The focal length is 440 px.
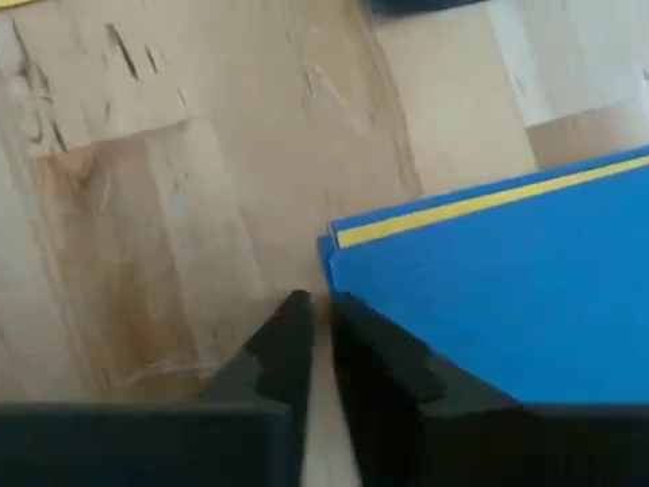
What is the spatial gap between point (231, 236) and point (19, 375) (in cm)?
5.7

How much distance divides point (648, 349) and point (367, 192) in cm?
9.3

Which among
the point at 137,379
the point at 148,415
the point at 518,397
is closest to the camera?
the point at 148,415

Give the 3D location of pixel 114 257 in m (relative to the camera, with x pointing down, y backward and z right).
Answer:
(0.003, -0.099, -0.049)

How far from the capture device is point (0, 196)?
0.09m

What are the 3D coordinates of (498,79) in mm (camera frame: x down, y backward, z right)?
(-46, -126, 48)

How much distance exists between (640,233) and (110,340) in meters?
0.15

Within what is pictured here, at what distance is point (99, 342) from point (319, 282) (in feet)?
0.18

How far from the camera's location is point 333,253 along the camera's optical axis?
0.11 meters

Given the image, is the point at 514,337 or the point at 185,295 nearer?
the point at 185,295

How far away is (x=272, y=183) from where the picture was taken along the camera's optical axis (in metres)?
0.11

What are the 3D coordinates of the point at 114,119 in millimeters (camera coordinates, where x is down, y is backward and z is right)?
(-30, -101, -51)

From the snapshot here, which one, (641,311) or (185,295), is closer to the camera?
(185,295)

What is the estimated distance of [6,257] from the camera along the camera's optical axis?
92mm

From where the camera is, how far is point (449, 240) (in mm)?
122

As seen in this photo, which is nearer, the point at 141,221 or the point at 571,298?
the point at 141,221

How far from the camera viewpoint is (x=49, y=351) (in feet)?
0.30

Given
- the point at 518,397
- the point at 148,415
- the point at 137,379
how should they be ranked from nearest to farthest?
the point at 148,415
the point at 137,379
the point at 518,397

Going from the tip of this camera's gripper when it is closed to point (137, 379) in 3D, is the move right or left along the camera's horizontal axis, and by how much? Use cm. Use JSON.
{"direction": "left", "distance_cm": 4.4}

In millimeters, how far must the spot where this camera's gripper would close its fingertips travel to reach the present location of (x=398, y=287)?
21

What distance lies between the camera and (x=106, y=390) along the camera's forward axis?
9.6 cm

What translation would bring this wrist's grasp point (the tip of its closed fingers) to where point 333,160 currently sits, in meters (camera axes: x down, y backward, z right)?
(-0.041, -0.005, 0.002)

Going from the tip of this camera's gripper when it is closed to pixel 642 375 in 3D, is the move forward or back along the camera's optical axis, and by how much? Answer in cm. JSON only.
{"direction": "forward", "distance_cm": 2.2}

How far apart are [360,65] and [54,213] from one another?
8.5 centimetres

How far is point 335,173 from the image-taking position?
0.12 metres

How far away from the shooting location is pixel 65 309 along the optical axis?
0.311ft

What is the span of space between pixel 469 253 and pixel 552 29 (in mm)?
70
